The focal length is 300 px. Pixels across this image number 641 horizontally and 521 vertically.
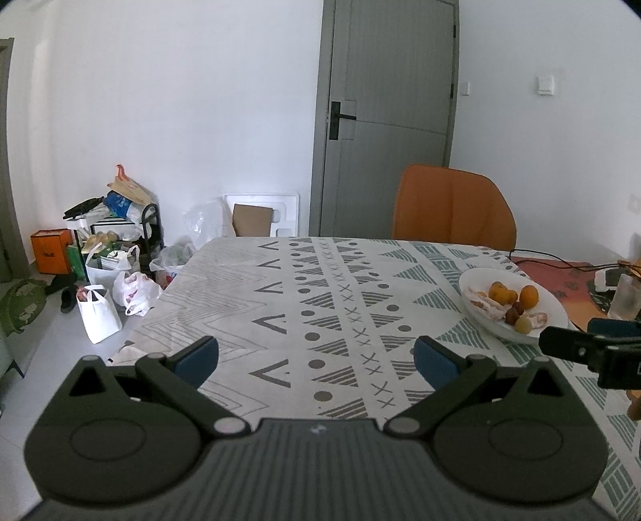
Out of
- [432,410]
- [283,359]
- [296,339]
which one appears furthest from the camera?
[296,339]

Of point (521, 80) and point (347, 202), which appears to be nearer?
point (521, 80)

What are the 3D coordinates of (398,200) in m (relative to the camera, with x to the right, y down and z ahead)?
(0.231, -0.196, 0.831)

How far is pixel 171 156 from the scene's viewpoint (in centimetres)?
157.7

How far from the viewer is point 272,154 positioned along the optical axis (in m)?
1.648

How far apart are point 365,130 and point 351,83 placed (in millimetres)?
302

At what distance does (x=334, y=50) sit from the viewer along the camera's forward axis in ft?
4.513

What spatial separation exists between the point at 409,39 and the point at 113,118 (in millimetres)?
1915

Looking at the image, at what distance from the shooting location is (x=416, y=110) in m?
1.570

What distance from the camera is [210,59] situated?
52.77 inches

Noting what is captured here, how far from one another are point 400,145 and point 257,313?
1.618 m

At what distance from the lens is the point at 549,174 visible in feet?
2.902

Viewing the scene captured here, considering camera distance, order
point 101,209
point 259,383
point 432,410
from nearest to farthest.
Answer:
point 432,410
point 259,383
point 101,209

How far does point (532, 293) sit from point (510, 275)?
0.222ft

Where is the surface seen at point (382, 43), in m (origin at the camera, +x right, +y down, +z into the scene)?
(0.379, -1.328, 1.365)

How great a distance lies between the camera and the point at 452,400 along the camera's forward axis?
0.066 meters

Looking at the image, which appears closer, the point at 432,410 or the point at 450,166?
the point at 432,410

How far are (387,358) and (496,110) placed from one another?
4.868ft

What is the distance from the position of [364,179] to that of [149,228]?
1359 millimetres

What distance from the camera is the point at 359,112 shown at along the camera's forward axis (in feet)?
5.127

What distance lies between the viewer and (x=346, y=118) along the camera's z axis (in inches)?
62.04

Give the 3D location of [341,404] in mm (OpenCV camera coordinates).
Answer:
(23, 133, 268)
